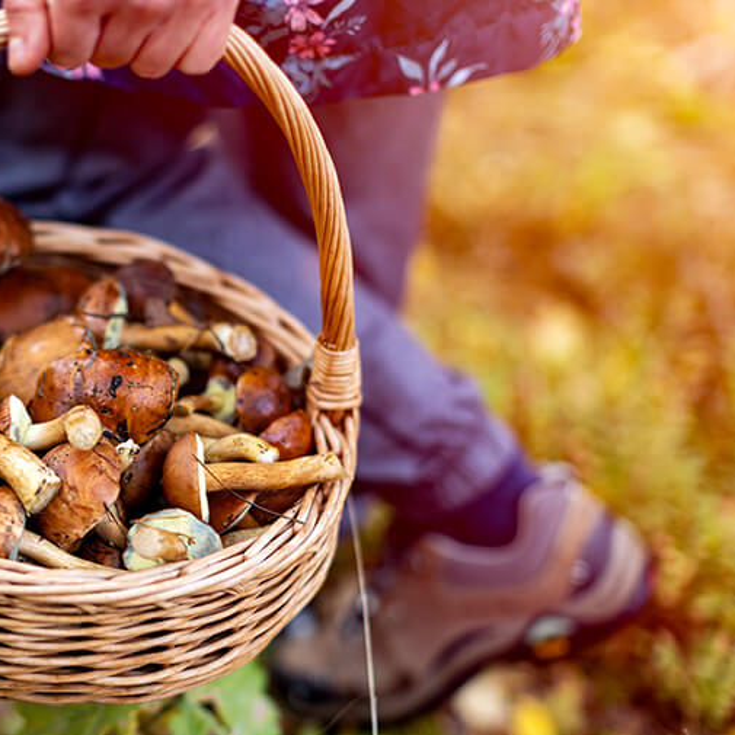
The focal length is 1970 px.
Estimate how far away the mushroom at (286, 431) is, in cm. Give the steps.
Edges: (259, 437), (308, 414)
Actual size ≈ 2.4 cm
Size in pixels = √((308 − 259)² + (437 − 414)²) = 54 px
Distance from the camera = focal length × actual size / size in pixels = 1970 × 2.4 / 54 = 87.6 cm
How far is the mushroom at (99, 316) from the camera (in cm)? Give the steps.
Edges: (104, 276), (104, 348)
Actual size ≈ 3.5 cm
Size in pixels = 348 − 276 = 72 px
Distance from the camera = focal length × actual size / size in pixels = 1970 × 3.5 / 72 = 95.8 cm
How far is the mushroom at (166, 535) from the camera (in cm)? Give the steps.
Edges: (122, 556), (221, 537)
Actual size ≈ 4.4 cm
Size in pixels = √((221 − 122)² + (556 − 537)²) = 101 px
Distance from the camera = focal length × actual size / size in pixels = 1970 × 4.4 / 101 = 85.8 cm
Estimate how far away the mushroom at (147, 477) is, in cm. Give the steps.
Edges: (161, 432), (134, 512)
Actual size ≈ 3.8 cm
Size in pixels = √((161 − 134)² + (512 − 432)²) = 84 px
Distance from the camera = focal length × actual size / size in pixels = 1970 × 3.8 / 84 = 89.1 cm
